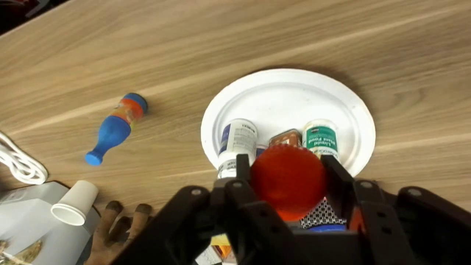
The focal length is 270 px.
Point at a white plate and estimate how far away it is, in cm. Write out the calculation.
Position in the image: (283, 97)
Edges: (203, 115), (374, 125)
Size in the image = sqrt((374 - 203)^2 + (125 - 115)^2) = 171 px
Physical size ≈ 20.1 cm
Depth = focal length * physical size / size in the image = 270 * 20.1 / 171 = 31.7 cm
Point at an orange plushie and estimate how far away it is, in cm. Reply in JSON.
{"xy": [289, 180], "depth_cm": 14.2}
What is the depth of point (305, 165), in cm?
14.7
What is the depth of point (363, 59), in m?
0.280
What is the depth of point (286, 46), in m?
0.285
